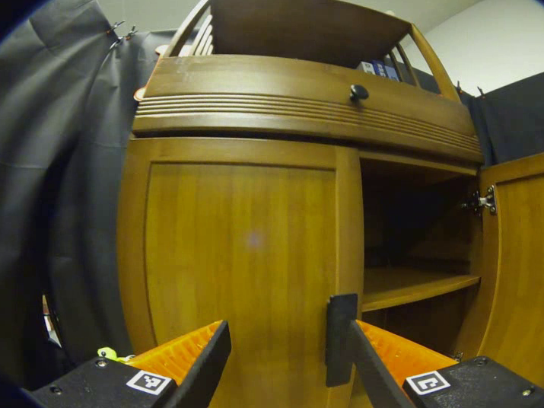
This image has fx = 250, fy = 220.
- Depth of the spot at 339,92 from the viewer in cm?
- 27.0 centimetres.
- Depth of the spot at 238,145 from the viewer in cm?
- 23.6 centimetres.
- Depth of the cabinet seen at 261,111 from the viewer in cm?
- 24.6 centimetres.
